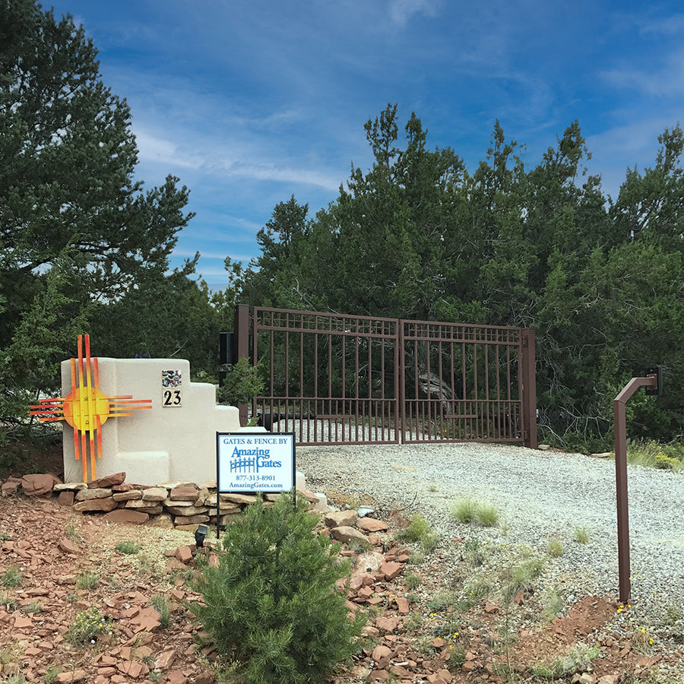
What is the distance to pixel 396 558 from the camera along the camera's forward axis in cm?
584

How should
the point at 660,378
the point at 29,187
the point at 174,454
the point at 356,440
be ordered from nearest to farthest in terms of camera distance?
1. the point at 660,378
2. the point at 174,454
3. the point at 29,187
4. the point at 356,440

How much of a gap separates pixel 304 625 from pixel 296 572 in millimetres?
290

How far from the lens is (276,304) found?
71.5 feet

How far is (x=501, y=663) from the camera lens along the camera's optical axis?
4.10 meters

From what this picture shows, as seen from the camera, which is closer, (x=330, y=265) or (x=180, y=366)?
(x=180, y=366)

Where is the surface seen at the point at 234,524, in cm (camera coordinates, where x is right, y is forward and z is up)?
(-67, 406, -115)

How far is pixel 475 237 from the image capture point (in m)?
16.6

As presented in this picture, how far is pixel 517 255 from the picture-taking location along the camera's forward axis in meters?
16.0

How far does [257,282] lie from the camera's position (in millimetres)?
24938

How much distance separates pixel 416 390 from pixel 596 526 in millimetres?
5248

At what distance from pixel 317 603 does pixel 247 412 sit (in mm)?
6154

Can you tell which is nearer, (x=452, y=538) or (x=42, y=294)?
(x=452, y=538)

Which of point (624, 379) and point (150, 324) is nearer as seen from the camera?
point (150, 324)

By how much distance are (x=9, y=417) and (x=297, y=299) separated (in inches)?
374

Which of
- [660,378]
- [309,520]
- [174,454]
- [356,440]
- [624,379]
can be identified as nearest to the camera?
[309,520]

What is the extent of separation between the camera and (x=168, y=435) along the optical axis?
7137mm

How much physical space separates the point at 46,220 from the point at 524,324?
444 inches

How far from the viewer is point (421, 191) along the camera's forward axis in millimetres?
16359

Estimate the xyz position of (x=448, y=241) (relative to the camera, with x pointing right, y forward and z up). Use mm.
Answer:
(2740, 16734, 2603)

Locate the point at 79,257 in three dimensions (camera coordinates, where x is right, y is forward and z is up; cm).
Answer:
(-352, 868, 114)

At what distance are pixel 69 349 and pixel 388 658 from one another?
22.3 feet

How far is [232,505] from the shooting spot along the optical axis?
6664 mm
